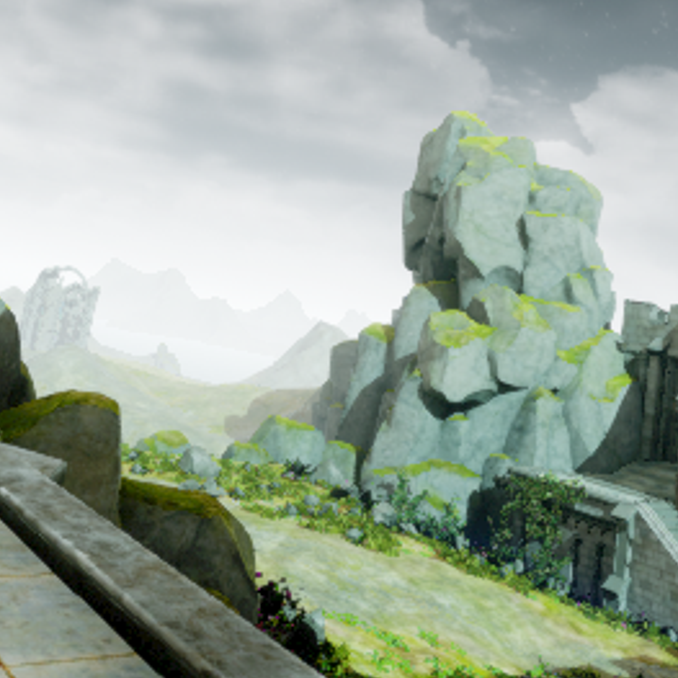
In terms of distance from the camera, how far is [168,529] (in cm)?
1491

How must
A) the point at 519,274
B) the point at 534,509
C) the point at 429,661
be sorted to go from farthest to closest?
the point at 519,274
the point at 534,509
the point at 429,661

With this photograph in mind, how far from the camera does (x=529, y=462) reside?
37.2 meters

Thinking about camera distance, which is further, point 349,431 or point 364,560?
point 349,431

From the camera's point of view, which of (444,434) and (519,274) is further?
(519,274)

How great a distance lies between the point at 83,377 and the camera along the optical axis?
3024 inches

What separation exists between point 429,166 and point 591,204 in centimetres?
1091

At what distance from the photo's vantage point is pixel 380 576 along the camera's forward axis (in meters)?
26.9

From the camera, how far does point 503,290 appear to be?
128 feet

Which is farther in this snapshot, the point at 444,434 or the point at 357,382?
the point at 357,382

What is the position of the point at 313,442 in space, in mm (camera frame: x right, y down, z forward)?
(-1355, 4534, 39812)

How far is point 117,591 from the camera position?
5.35 meters

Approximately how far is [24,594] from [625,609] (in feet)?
96.0

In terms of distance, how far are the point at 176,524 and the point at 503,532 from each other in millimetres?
23240

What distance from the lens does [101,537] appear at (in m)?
6.36

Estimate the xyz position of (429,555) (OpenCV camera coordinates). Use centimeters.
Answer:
(290, 705, 3001)

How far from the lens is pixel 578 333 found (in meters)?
39.8

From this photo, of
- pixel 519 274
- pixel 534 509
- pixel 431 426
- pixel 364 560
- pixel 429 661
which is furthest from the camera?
pixel 519 274

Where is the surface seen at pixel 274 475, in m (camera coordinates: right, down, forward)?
(-2.85, 5.49, 36.07)

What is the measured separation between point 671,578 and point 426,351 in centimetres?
1303

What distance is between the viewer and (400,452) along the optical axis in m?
38.1

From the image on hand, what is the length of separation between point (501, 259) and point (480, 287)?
67.9 inches

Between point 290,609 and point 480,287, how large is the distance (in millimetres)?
24729
